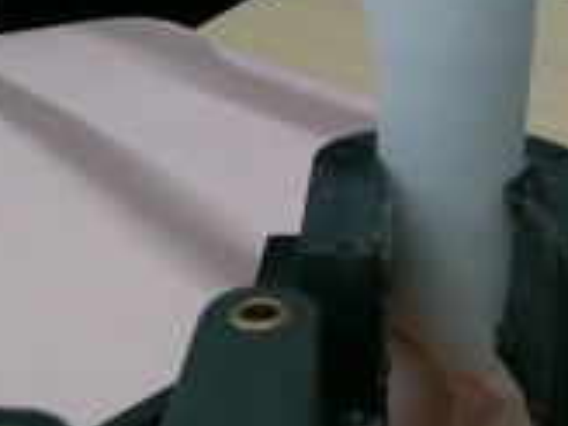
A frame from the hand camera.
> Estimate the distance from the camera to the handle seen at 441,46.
0.079 meters
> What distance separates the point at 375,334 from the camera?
0.074 meters
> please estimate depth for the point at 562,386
0.072 meters
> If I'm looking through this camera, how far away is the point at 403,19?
0.080 meters
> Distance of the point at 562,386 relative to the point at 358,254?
0.024 meters
